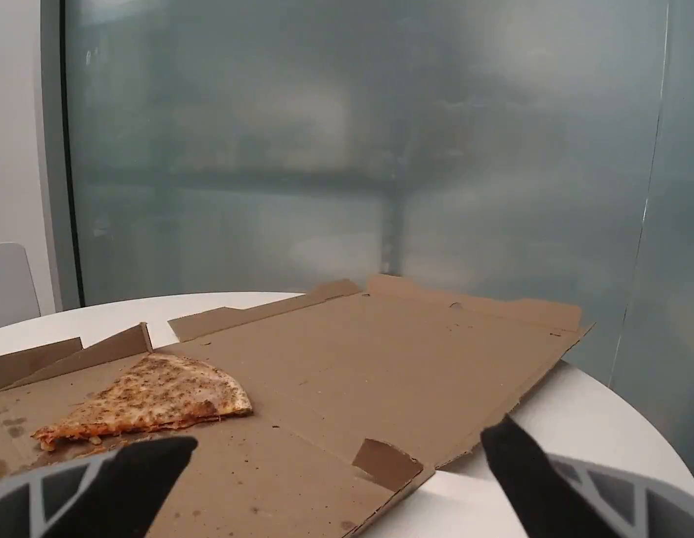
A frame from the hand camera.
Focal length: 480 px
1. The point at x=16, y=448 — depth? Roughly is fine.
37cm.
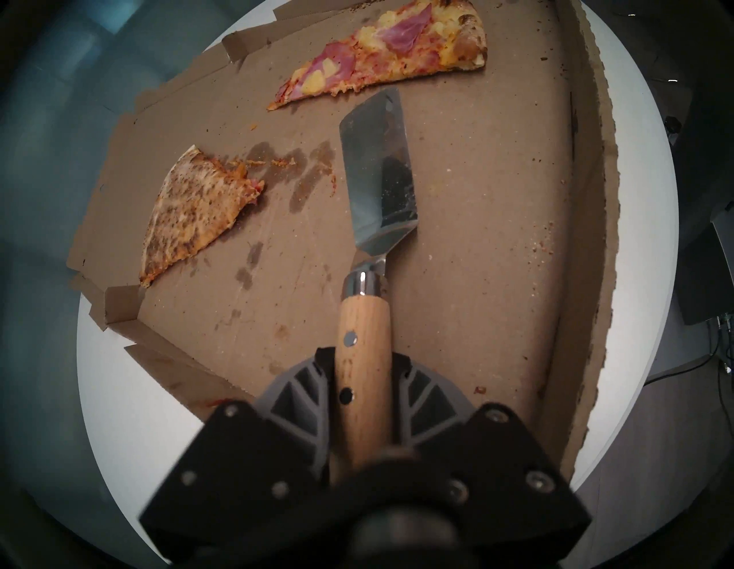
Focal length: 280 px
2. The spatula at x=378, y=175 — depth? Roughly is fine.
16cm.
